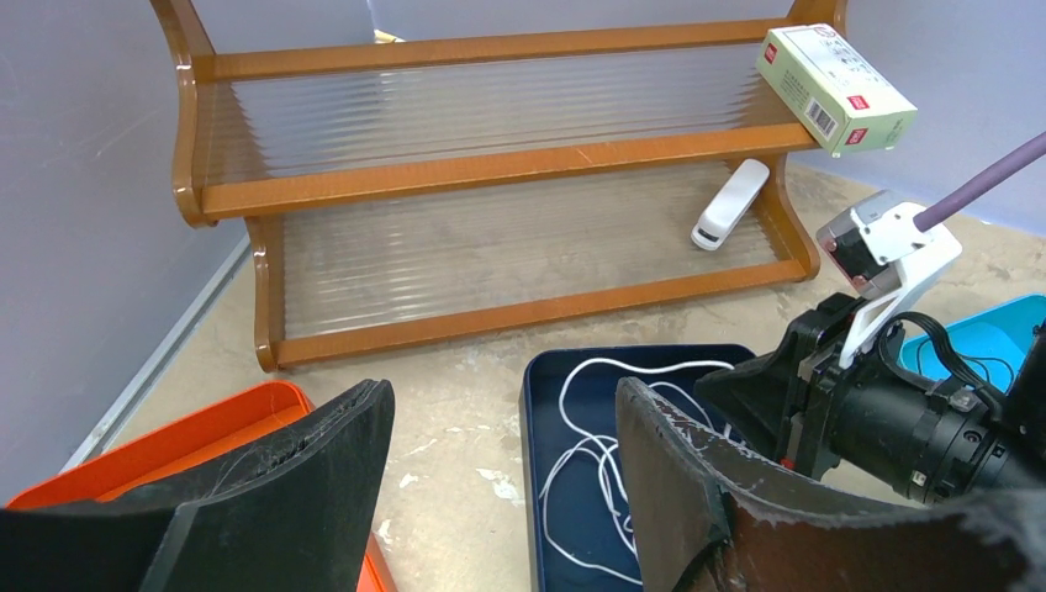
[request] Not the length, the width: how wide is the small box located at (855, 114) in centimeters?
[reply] 6.3 centimeters.
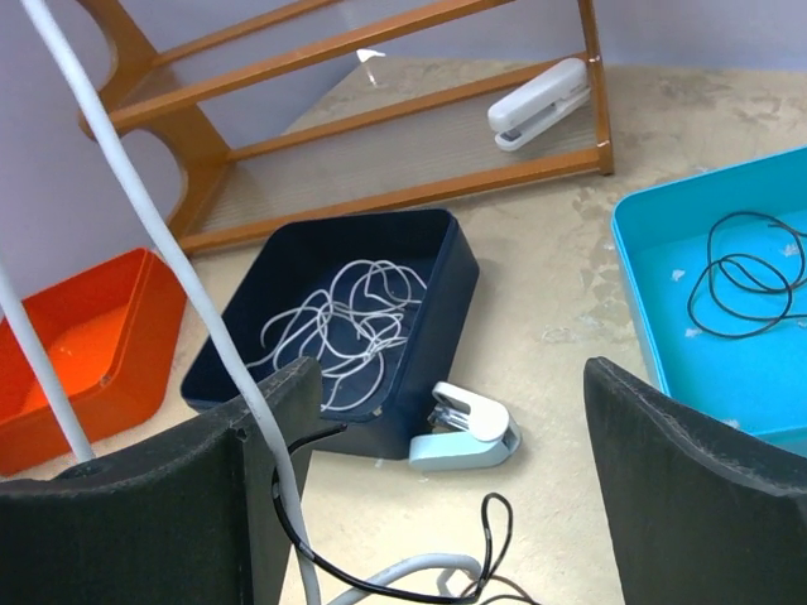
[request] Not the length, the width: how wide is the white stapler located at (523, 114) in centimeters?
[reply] 4.4 centimeters.
